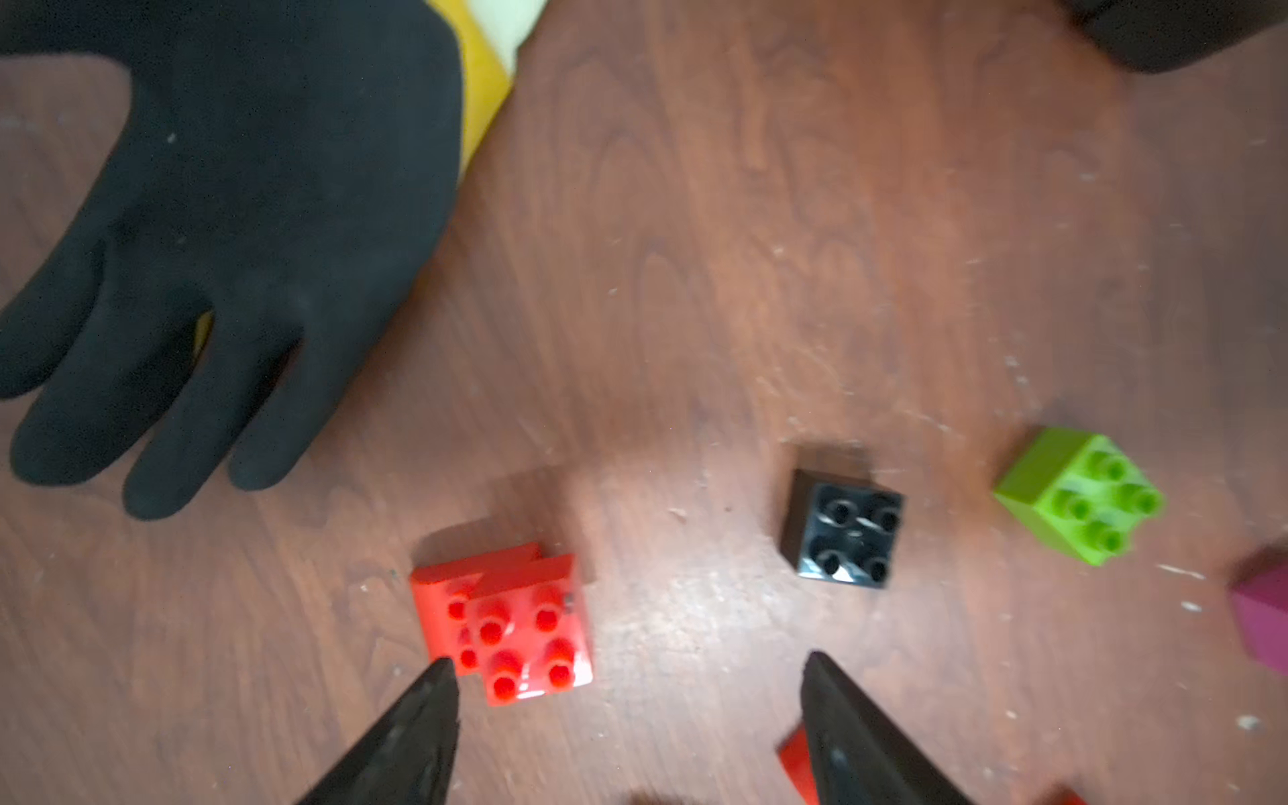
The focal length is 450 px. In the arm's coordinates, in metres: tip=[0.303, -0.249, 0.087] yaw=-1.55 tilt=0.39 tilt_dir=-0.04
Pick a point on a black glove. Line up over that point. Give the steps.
Black glove: pixel (265, 208)
Going straight down, the gripper lands at: (629, 540)
Offset right in the image ≈ -0.115 m
Offset up in the image ≈ 0.109 m
Image right, in the arm's axes = (cos(yaw), sin(yaw)) = (cos(-1.55), sin(-1.55)) = (0.021, -1.000)
Image up, in the arm's axes = (-sin(yaw), cos(yaw)) = (1.000, 0.021)
Move = offset right · image right + offset up · image up = -0.115 · (0.021, -1.000) + 0.109 · (1.000, 0.021) = (0.107, 0.117) m
Target = tip + move = (0.303, -0.249) + (0.107, 0.117) = (0.410, -0.132) m
Distance to move = √(0.107² + 0.117²) = 0.159 m
Lined up to begin with (within 0.02 m)? 0.159 ≥ 0.02, so no
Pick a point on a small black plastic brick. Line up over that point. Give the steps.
Small black plastic brick: pixel (842, 541)
Going straight down, the gripper lands at: (629, 540)
Offset right in the image ≈ 0.072 m
Offset up in the image ≈ 0.006 m
Image right, in the arm's axes = (cos(yaw), sin(yaw)) = (cos(-1.55), sin(-1.55)) = (0.021, -1.000)
Image up, in the arm's axes = (-sin(yaw), cos(yaw)) = (1.000, 0.021)
Move = offset right · image right + offset up · image up = 0.072 · (0.021, -1.000) + 0.006 · (1.000, 0.021) = (0.008, -0.072) m
Target = tip + move = (0.303, -0.249) + (0.008, -0.072) = (0.311, -0.321) m
Distance to move = √(0.008² + (-0.072)²) = 0.072 m
Lined up to begin with (within 0.02 m)? 0.072 ≥ 0.02, so no
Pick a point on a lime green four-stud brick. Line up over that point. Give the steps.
Lime green four-stud brick: pixel (1080, 496)
Going straight down, the gripper lands at: (629, 540)
Offset right in the image ≈ 0.150 m
Offset up in the image ≈ 0.020 m
Image right, in the arm's axes = (cos(yaw), sin(yaw)) = (cos(-1.55), sin(-1.55)) = (0.021, -1.000)
Image up, in the arm's axes = (-sin(yaw), cos(yaw)) = (1.000, 0.021)
Move = offset right · image right + offset up · image up = 0.150 · (0.021, -1.000) + 0.020 · (1.000, 0.021) = (0.023, -0.150) m
Target = tip + move = (0.303, -0.249) + (0.023, -0.150) = (0.326, -0.399) m
Distance to move = √(0.023² + (-0.150)²) = 0.152 m
Lined up to begin with (within 0.02 m)? 0.152 ≥ 0.02, so no
